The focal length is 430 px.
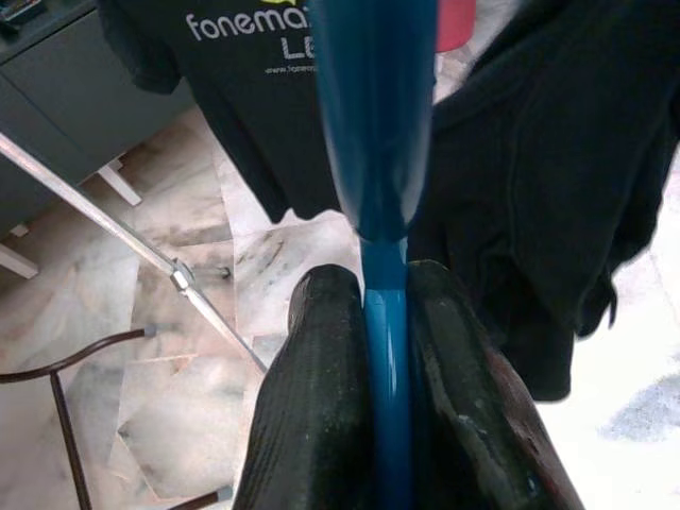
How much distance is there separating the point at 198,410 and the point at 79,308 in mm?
548

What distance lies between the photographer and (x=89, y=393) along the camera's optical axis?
1.079 m

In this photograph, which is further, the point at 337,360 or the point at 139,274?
the point at 139,274

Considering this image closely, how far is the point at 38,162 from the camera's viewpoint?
56.7cm

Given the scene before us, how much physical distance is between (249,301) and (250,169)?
39.4 cm

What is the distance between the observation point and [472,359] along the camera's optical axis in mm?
62

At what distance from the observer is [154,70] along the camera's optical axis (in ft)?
2.295

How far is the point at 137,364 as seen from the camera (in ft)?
3.562

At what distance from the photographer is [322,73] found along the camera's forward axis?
0.066m

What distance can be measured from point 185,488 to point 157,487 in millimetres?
67

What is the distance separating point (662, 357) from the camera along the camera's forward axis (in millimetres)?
809

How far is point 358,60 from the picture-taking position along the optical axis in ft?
0.200

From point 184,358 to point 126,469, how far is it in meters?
0.260

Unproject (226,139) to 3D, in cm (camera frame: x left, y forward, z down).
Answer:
(21.2, 78.2, -20.7)

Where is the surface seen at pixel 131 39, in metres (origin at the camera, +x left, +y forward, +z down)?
(0.328, 0.663, -0.331)

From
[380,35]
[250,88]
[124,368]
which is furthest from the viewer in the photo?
[124,368]

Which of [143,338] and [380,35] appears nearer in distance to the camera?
[380,35]

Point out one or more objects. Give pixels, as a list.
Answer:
- blue hanger [372, 117]
